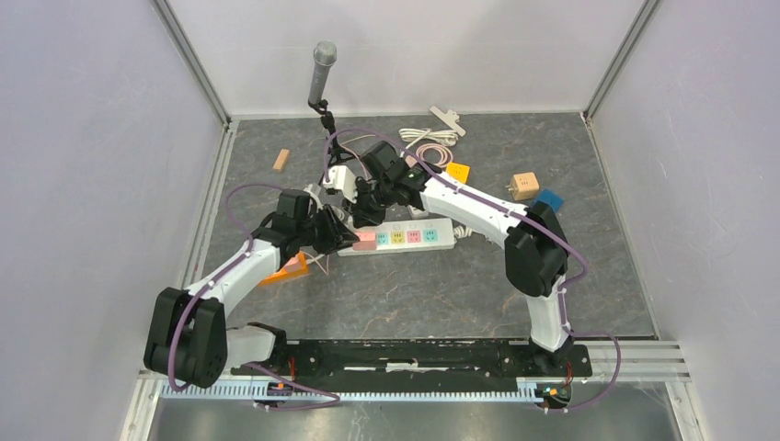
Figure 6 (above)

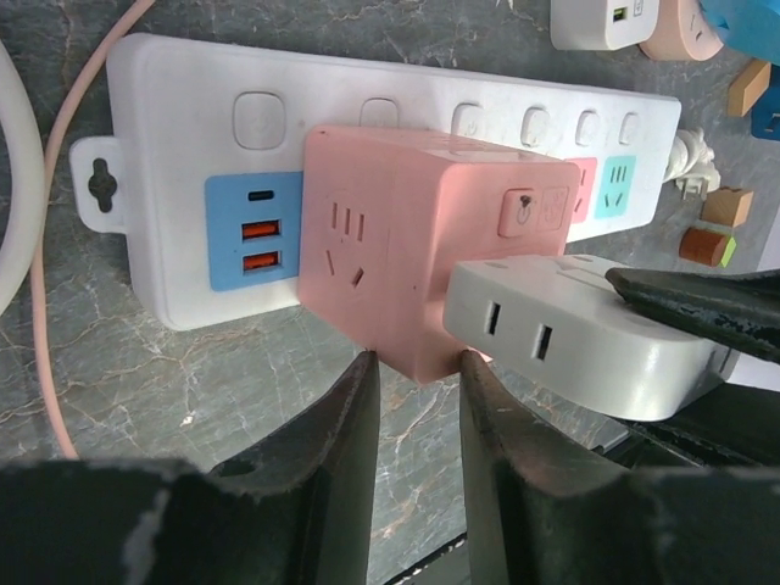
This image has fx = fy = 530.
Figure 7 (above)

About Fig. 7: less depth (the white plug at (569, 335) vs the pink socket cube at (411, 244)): The white plug.
